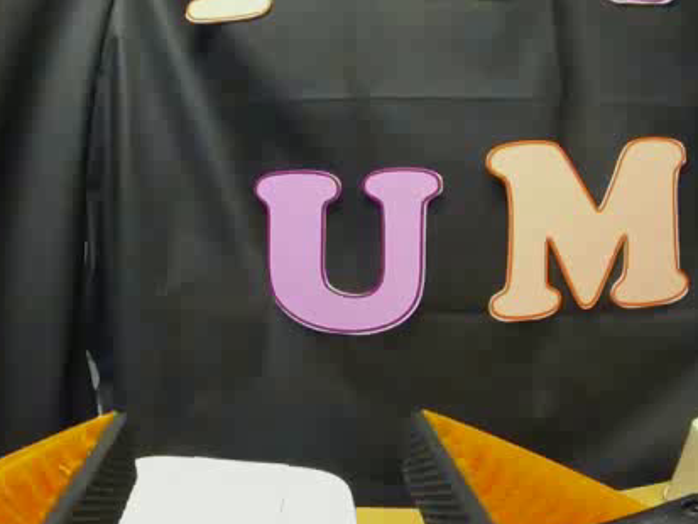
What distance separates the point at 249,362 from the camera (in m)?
0.86

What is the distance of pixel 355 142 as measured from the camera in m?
0.82

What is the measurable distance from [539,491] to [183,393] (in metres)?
0.85

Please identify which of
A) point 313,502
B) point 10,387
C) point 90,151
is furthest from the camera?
point 90,151

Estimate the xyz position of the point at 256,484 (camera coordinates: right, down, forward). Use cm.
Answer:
(-8.4, 25.7, 49.8)

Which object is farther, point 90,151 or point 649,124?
point 90,151

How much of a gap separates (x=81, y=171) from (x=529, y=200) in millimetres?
712

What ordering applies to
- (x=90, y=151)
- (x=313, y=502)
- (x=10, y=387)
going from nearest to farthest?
(x=313, y=502), (x=10, y=387), (x=90, y=151)

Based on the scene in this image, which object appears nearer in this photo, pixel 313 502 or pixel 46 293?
pixel 313 502

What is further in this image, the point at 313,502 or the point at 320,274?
the point at 320,274

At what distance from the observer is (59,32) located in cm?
73.6

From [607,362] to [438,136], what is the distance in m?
0.48

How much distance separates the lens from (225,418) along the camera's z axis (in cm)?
86.4

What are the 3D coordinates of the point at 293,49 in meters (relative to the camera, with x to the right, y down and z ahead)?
(-0.087, -0.401, 0.835)

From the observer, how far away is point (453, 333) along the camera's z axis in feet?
2.64

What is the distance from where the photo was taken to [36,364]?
720mm

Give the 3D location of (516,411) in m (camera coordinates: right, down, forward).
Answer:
(0.266, 0.272, 0.797)

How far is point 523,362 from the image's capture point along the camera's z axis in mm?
790

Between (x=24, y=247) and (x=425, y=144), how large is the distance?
63.8 cm

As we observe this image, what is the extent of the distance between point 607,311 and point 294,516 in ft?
1.86

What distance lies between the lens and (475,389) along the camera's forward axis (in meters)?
0.80

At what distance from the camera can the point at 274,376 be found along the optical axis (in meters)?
0.85

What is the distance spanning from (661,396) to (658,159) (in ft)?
1.41
